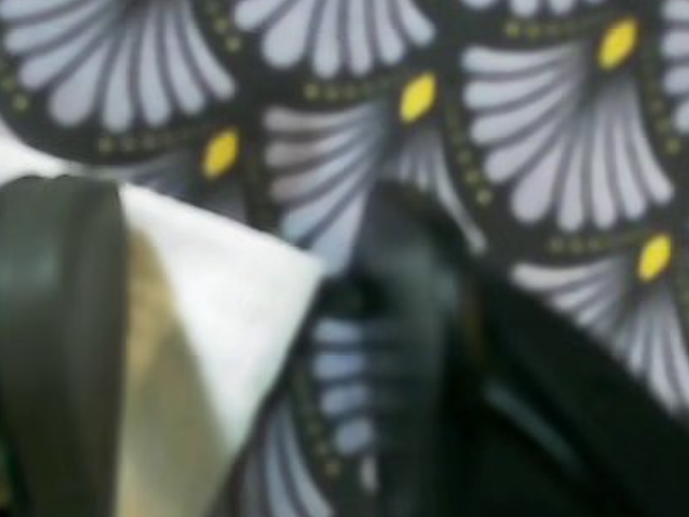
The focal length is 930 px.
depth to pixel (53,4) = 4.4 inches
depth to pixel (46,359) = 3.1 inches
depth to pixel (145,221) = 4.2 inches
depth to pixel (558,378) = 3.2 inches
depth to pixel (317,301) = 4.5 inches
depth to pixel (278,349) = 4.3 inches
